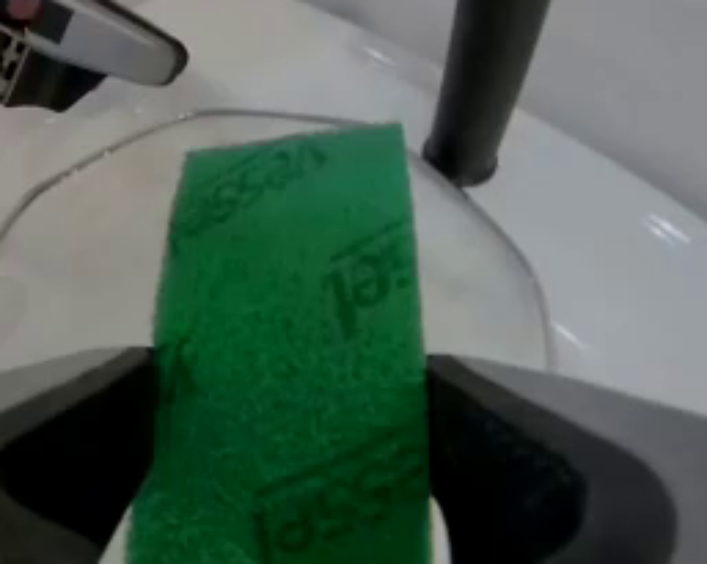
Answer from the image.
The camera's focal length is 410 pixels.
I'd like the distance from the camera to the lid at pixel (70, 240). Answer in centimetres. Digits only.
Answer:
22
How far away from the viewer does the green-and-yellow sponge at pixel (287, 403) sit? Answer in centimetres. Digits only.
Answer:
11
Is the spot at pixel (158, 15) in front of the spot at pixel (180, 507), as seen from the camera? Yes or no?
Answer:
no
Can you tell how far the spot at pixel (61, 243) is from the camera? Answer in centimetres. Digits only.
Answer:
22
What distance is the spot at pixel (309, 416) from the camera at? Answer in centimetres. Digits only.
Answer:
11
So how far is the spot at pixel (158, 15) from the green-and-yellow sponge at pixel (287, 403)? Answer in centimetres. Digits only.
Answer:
40
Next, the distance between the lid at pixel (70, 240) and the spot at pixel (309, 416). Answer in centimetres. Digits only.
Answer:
20
